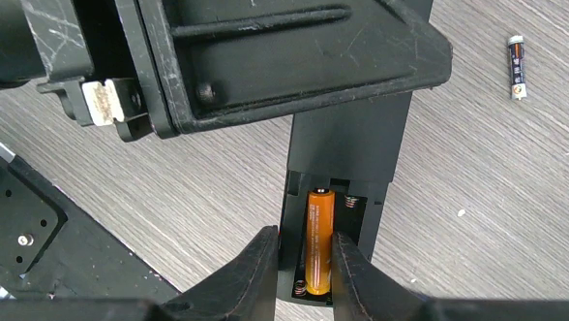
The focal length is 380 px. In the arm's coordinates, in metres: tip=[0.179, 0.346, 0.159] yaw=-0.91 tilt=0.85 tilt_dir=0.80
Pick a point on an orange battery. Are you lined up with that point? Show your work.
Orange battery: pixel (320, 238)
Going straight down, the gripper lands at: (304, 239)
Error right in the picture ≈ 0.008 m
Error up in the picture ≈ 0.002 m
Picture right, in the arm's axes = (cos(yaw), sin(yaw)) = (cos(-0.91), sin(-0.91)) = (0.614, -0.790)
Picture up, in the arm's axes = (-sin(yaw), cos(yaw)) = (0.790, 0.614)
Move = error right × picture right + error up × picture up = 0.008 × (0.614, -0.790) + 0.002 × (0.790, 0.614) = (0.006, -0.005) m
New position = tip + move = (0.179, 0.346) + (0.006, -0.005) = (0.185, 0.341) m
Length of the move = √(0.006² + (-0.005)²) = 0.008 m
Lined up (within 0.02 m)? 0.008 < 0.02, so yes
